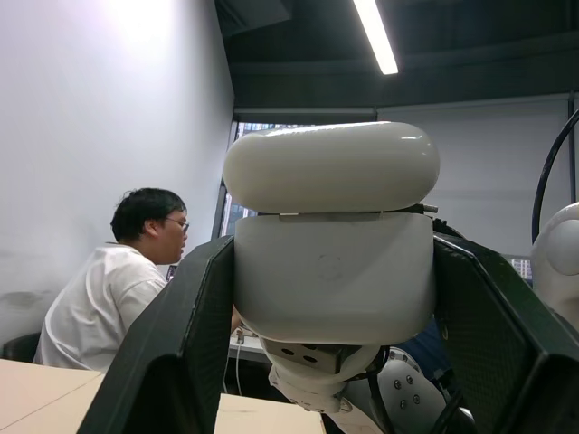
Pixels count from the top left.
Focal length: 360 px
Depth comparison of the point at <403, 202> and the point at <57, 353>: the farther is the point at <57, 353>.
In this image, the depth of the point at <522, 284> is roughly 67 mm.
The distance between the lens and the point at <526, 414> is 62 mm.
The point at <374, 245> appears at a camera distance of 88 mm.
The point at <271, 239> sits 93 mm from the camera.
